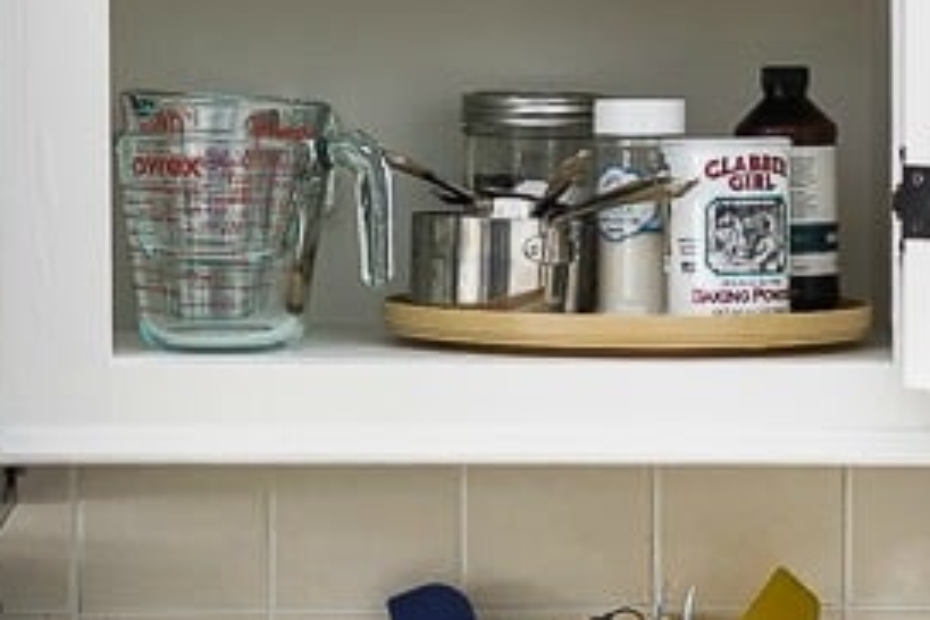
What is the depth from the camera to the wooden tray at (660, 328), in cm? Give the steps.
Edges: (386, 328), (871, 328)
Real size across the view: about 28.0 cm
Apparent size = 871 - 386 = 485 px
Focal length: about 3110 px
Distance from the camera = focal length * real size / apparent size = 3110 * 28.0 / 485 = 179.5 cm
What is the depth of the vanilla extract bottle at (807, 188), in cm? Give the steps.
Edges: (765, 66), (837, 306)
Real size across the view: about 15.0 cm
Apparent size = sqrt((837 - 765)^2 + (306 - 66)^2) = 251 px
Distance from the camera = focal length * real size / apparent size = 3110 * 15.0 / 251 = 185.9 cm
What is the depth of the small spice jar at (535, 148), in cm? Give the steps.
Edges: (461, 141), (593, 141)
Real size across the view: about 8.1 cm
Apparent size = 593 - 461 = 132 px
Distance from the camera = focal length * real size / apparent size = 3110 * 8.1 / 132 = 190.8 cm
